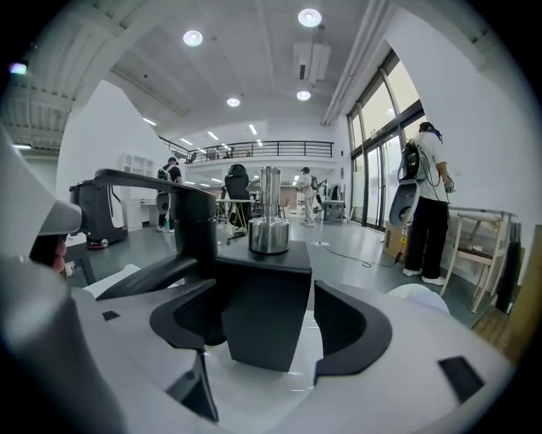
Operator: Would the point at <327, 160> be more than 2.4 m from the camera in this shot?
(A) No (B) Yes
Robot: B
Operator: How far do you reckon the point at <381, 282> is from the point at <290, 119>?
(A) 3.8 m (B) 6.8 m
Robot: B
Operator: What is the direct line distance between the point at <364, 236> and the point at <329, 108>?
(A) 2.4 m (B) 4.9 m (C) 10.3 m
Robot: B
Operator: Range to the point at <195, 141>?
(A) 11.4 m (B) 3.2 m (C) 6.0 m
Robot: C
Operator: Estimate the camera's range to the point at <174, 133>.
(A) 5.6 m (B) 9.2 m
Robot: A
